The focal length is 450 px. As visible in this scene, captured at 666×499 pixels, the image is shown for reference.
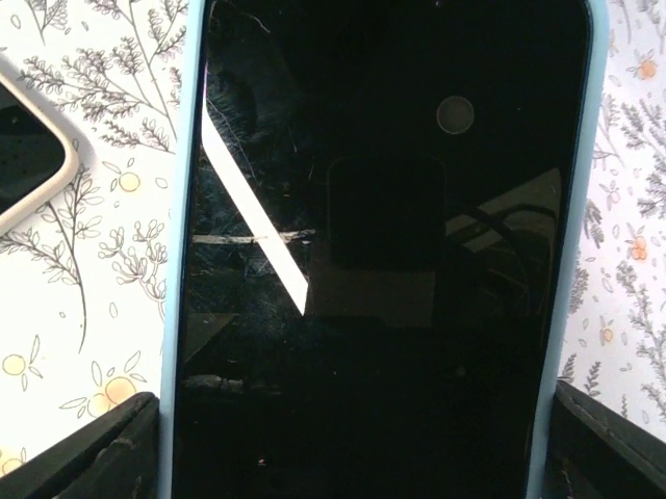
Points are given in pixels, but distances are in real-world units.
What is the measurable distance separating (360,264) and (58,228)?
167mm

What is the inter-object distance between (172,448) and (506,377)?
6.5 cm

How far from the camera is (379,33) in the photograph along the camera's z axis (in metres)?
0.080

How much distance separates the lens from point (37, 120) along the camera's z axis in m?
0.189

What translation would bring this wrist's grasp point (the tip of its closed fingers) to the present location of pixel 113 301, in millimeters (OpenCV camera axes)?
(-100, -12, 102)

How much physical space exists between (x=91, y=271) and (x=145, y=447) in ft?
0.442

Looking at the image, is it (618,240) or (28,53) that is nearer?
(28,53)

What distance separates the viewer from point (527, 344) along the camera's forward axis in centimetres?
8.4

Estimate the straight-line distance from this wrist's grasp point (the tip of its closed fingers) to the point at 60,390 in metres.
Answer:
0.151

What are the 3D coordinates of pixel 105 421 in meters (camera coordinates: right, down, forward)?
(-0.042, 0.032, 0.082)

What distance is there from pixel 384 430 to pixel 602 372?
25.0cm

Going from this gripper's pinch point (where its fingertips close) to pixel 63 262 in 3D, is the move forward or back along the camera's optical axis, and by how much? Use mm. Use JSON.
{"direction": "forward", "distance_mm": 99}

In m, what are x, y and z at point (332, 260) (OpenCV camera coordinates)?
(0.000, 0.002, 0.084)

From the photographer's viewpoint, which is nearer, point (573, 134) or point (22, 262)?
point (573, 134)

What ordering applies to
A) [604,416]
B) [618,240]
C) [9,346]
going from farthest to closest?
[618,240] → [9,346] → [604,416]

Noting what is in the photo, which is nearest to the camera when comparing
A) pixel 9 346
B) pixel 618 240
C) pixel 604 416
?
pixel 604 416

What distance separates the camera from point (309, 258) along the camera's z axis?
0.083 m

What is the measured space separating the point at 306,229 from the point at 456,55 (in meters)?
0.042

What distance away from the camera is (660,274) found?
30.2 cm

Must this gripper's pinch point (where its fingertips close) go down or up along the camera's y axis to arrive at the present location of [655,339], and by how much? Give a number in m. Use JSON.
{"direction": "down", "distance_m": 0.025}

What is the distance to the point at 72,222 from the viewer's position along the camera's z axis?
197 millimetres

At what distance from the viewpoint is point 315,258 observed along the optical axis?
83 mm

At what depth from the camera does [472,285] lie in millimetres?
85

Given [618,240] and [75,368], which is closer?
[75,368]

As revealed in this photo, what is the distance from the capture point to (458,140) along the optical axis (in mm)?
84

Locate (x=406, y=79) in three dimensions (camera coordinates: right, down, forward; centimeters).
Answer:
(1.4, -3.1, 8.2)

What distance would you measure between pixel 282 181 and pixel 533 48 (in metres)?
0.052
